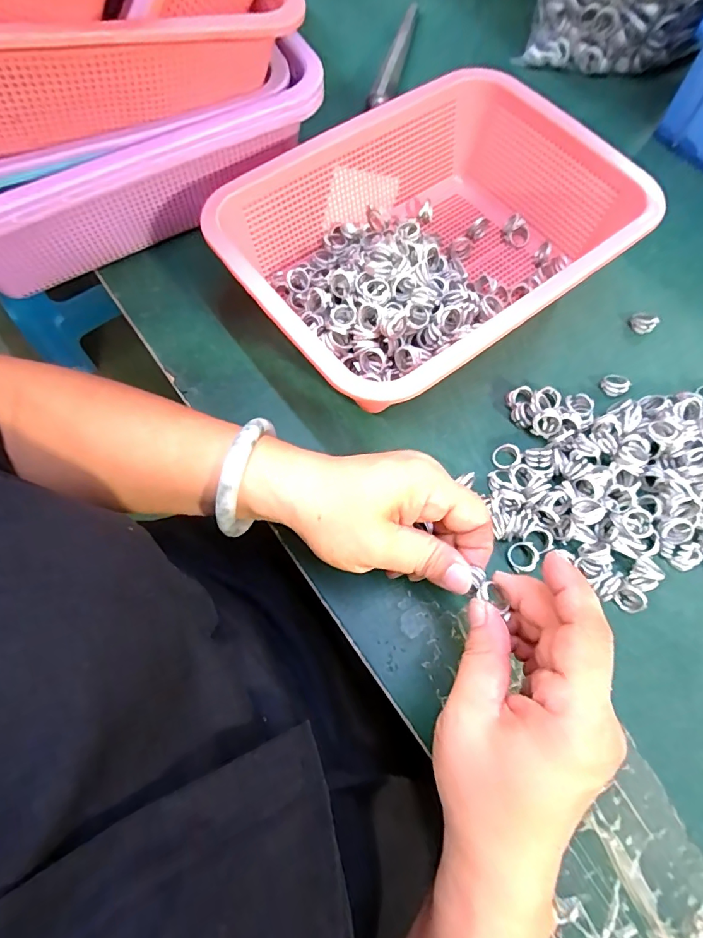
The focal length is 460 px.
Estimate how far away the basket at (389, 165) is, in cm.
33.3
